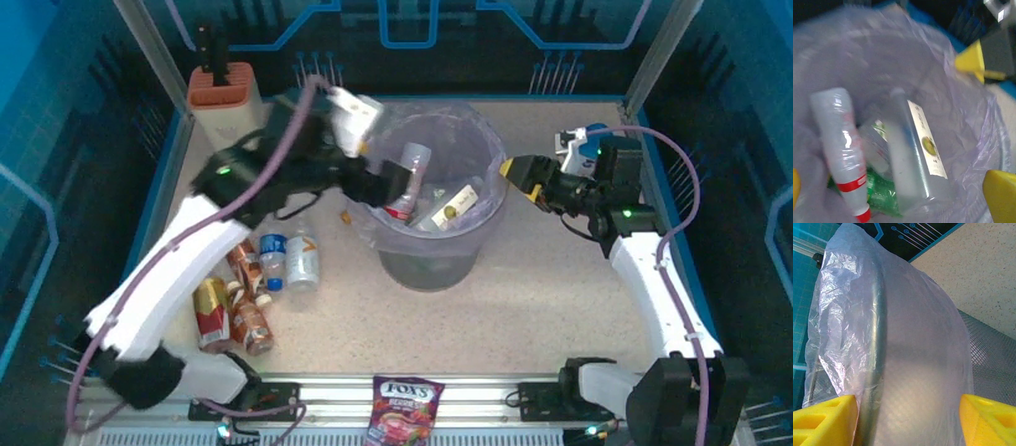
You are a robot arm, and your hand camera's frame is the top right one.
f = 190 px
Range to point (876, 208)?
around 29.8 cm
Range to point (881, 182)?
around 30.8 cm
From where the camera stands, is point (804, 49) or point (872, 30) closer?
point (804, 49)
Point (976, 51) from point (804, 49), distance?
around 19.7 cm
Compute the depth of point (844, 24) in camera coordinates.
around 21.8 cm
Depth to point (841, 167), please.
around 24.0 cm
